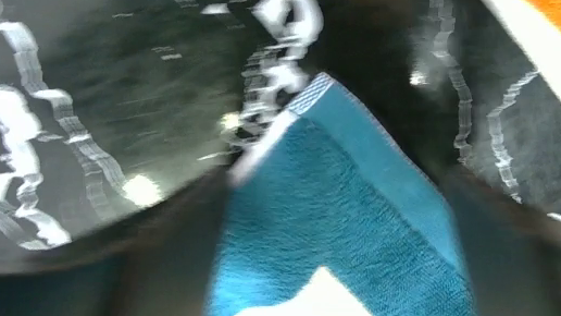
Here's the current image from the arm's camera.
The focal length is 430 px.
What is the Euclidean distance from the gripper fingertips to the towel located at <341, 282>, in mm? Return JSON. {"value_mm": 50}
